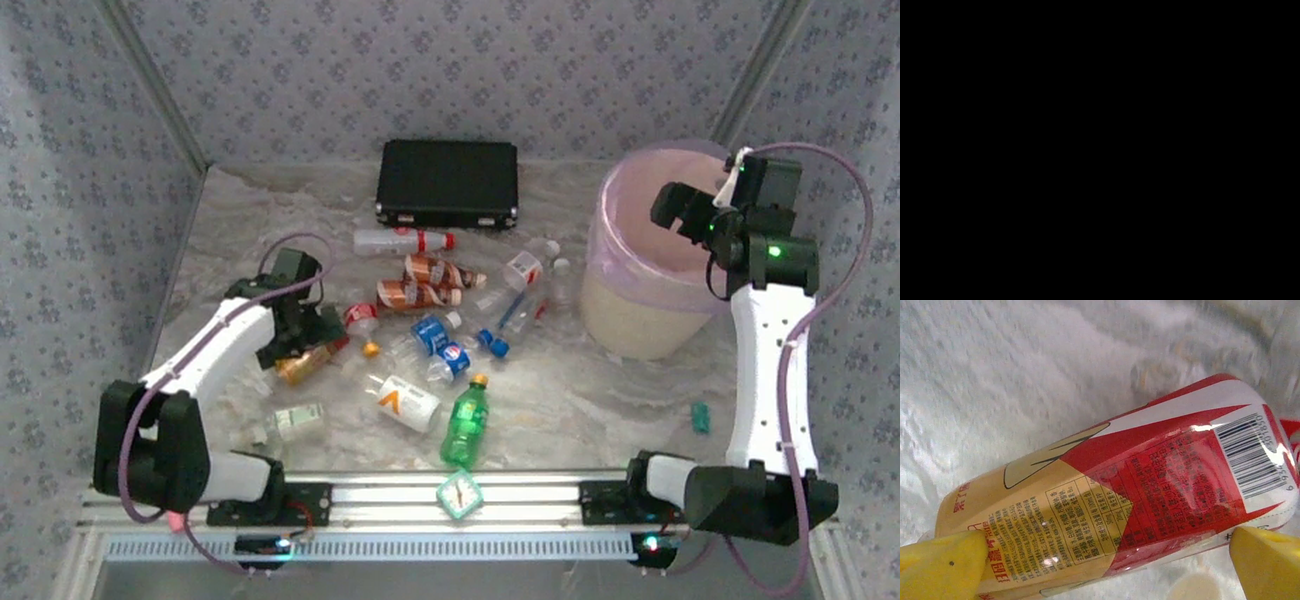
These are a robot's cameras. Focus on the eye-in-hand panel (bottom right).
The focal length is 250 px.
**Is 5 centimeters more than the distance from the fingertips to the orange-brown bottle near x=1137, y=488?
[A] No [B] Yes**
[B] Yes

